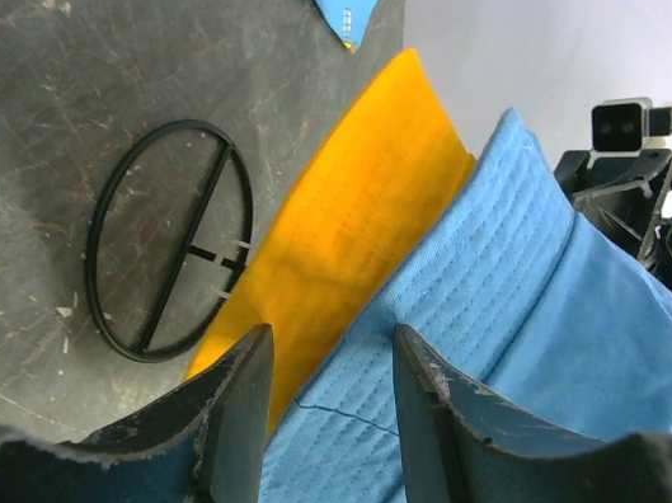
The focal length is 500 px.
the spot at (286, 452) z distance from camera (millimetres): 153
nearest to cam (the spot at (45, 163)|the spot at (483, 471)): spot at (483, 471)
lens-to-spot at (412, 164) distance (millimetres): 170
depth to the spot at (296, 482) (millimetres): 158
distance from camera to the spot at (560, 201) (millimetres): 195
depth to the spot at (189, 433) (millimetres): 66
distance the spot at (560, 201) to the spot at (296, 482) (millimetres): 143
